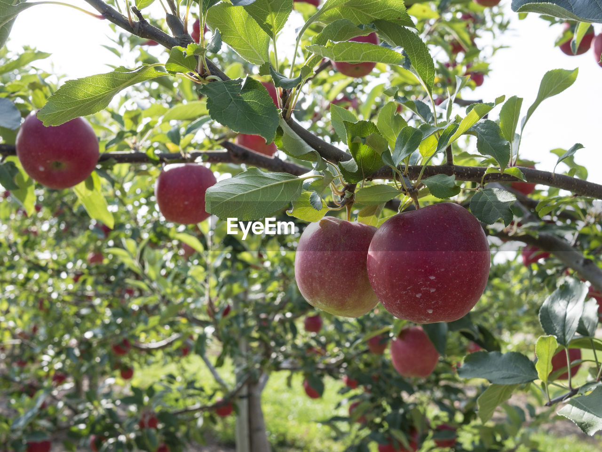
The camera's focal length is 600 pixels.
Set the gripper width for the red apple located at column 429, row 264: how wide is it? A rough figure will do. Just about 8 cm.
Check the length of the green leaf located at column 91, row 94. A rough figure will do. Around 9 cm long.
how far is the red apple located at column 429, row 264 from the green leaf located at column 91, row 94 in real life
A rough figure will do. Somewhere around 25 cm.
